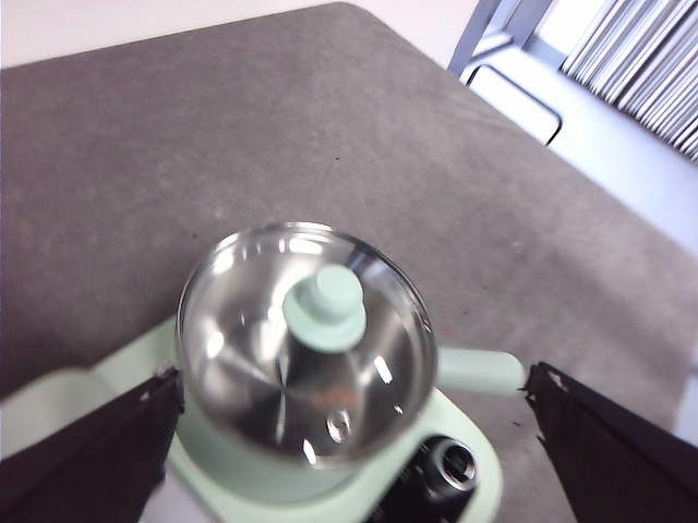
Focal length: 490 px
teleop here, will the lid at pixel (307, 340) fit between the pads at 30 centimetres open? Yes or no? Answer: Yes
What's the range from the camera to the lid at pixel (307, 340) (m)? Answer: ~0.270 metres
